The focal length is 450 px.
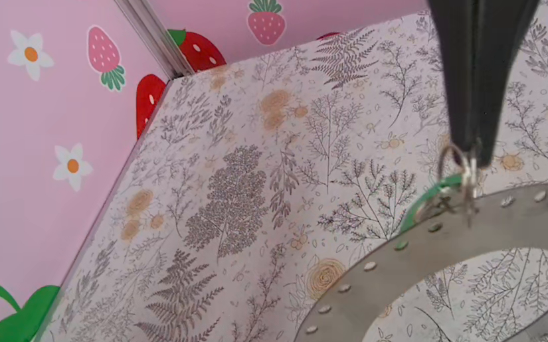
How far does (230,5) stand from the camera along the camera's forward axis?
2.418ft

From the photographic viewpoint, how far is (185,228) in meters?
0.538

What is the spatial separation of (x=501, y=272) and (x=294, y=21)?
51.6cm

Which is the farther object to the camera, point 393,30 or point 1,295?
point 393,30

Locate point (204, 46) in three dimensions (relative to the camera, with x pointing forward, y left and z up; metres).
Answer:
(0.813, 0.127, 0.215)

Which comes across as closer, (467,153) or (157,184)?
(467,153)

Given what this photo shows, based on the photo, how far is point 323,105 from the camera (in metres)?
0.568

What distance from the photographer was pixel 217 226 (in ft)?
1.692

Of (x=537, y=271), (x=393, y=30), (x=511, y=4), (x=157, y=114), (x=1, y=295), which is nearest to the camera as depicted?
(x=511, y=4)

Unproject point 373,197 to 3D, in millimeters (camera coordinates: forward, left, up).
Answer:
(443, -100, -24)

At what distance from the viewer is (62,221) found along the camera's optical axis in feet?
2.026

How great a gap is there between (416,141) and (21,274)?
1.575 ft

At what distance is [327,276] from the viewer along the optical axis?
414 millimetres

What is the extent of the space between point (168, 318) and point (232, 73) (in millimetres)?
380

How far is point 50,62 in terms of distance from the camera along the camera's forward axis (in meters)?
0.623

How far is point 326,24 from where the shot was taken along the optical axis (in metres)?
0.723

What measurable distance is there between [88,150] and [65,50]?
0.138 metres
